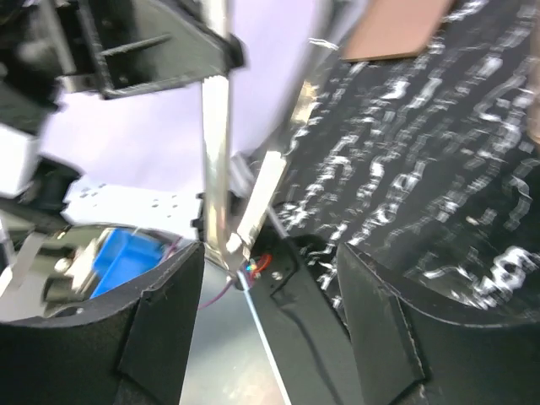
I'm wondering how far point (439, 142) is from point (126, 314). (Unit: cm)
44.5 centimetres.

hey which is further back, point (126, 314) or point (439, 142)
Point (439, 142).

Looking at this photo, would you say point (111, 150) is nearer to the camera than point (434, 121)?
No.

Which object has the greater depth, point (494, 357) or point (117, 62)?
Point (117, 62).

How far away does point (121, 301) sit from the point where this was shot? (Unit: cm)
8.2 centimetres.

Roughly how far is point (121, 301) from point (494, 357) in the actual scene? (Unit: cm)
7.8 centimetres.

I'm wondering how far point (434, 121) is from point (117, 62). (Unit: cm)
40.3 centimetres.

